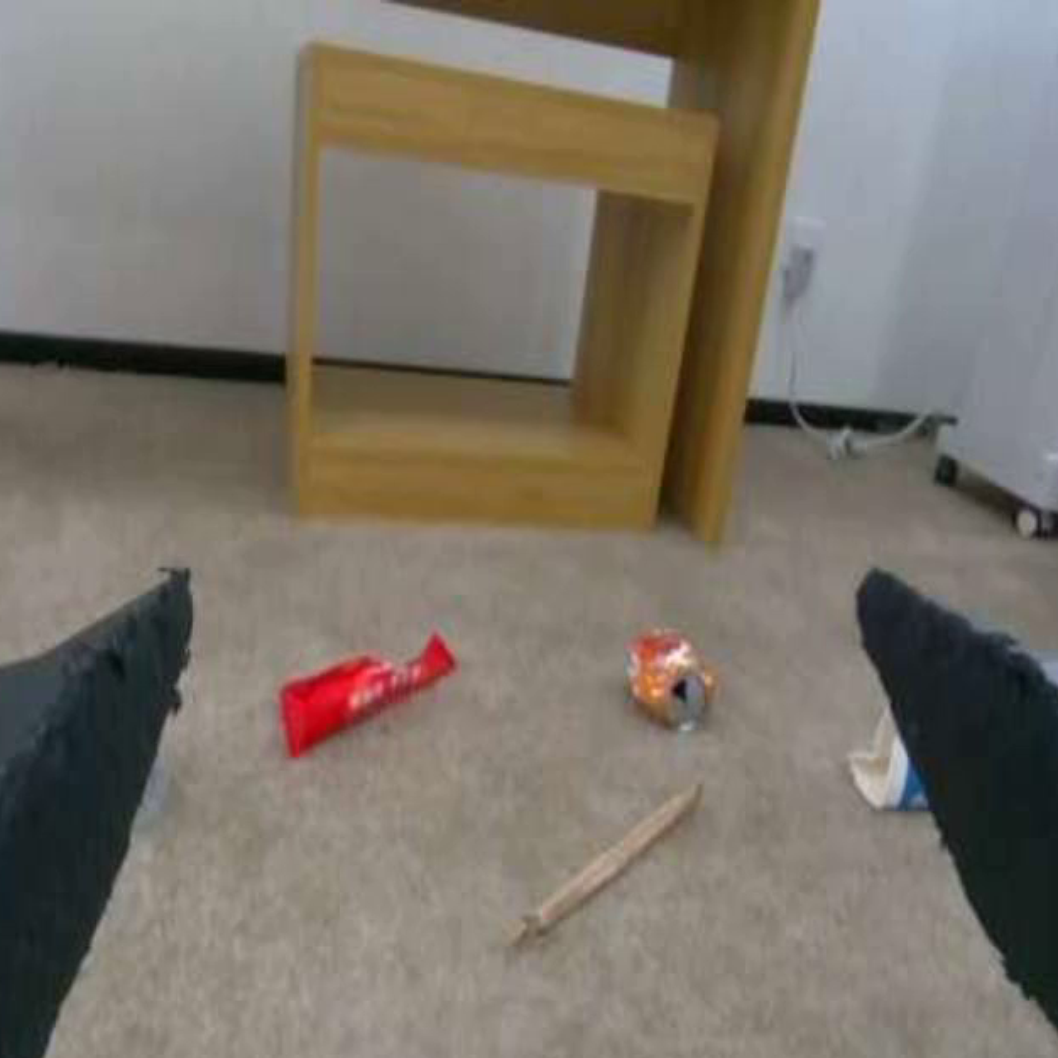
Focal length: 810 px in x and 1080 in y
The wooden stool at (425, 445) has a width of 0.6 m.
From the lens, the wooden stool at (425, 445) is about 1.2 m away.
